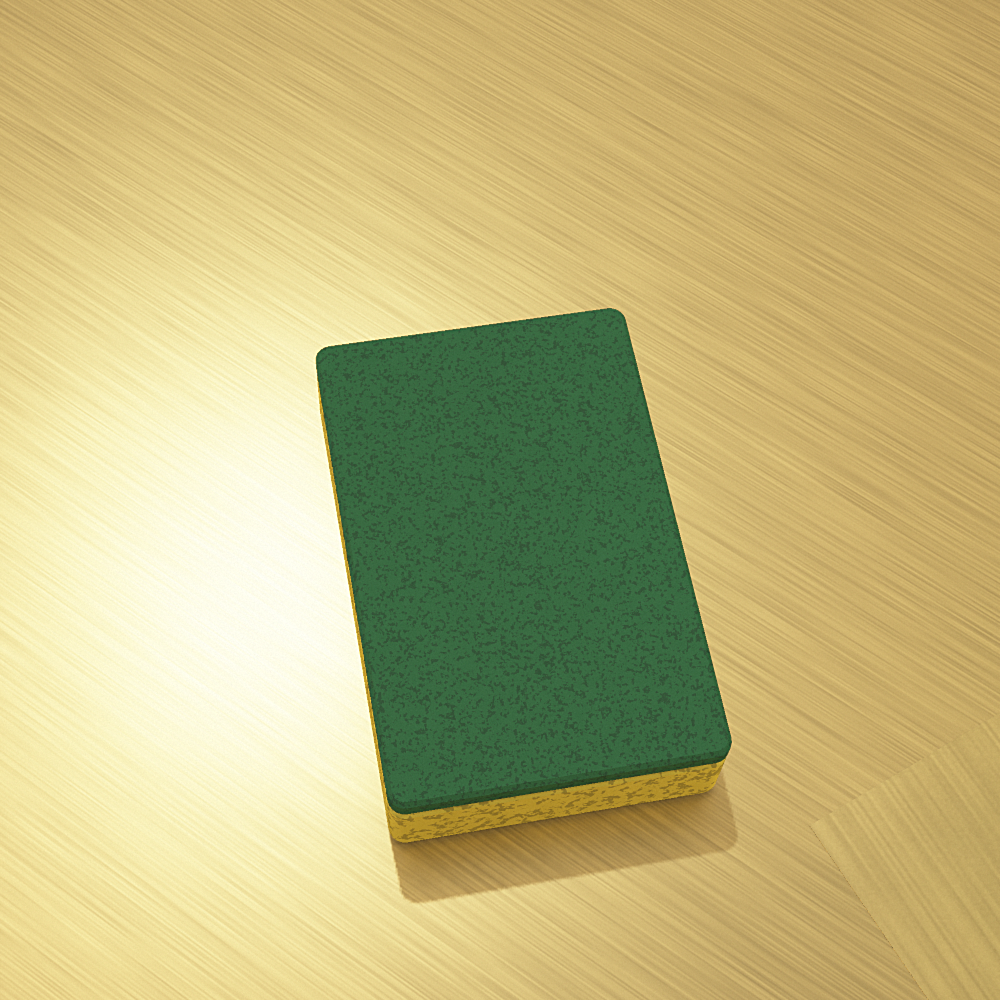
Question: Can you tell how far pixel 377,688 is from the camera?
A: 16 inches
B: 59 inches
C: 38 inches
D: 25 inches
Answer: A: 16 inches

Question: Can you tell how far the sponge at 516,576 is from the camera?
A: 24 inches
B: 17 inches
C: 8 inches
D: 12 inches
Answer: B: 17 inches

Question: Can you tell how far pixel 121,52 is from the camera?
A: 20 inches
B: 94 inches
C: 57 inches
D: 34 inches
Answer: A: 20 inches

